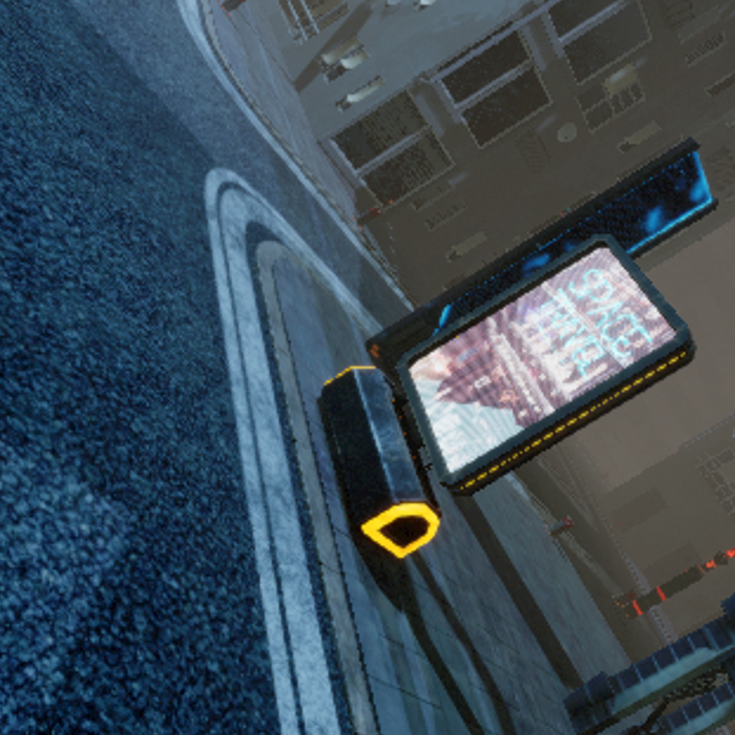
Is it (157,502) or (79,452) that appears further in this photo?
(157,502)

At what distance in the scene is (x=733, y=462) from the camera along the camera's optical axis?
34.3m

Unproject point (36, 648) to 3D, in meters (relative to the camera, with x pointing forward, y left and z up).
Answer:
(3.44, 1.32, -1.12)

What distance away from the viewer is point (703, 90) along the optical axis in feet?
66.5

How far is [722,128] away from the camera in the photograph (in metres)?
20.3

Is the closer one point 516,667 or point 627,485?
point 516,667

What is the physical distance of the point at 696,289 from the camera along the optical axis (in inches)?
1909

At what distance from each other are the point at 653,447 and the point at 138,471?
59235mm

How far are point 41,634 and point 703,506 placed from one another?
113ft

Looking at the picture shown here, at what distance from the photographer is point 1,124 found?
542cm

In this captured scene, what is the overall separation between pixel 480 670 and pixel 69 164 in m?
6.02

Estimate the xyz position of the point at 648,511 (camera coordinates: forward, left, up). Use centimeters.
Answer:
(3452, -1310, -653)

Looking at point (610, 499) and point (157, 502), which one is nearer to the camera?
point (157, 502)

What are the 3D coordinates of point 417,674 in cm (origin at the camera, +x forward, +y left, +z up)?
(646, -45, -245)

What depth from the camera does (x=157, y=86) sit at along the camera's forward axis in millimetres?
9105

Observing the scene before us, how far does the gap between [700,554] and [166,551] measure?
32571mm

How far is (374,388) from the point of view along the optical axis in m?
7.65

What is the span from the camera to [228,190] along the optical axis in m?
9.36

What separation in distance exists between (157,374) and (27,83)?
266 cm

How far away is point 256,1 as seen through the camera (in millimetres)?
23059

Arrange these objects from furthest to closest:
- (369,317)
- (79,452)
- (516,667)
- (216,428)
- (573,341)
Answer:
(573,341) > (369,317) > (516,667) > (216,428) > (79,452)

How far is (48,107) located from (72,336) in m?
2.47

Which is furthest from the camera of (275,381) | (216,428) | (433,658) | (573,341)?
(573,341)
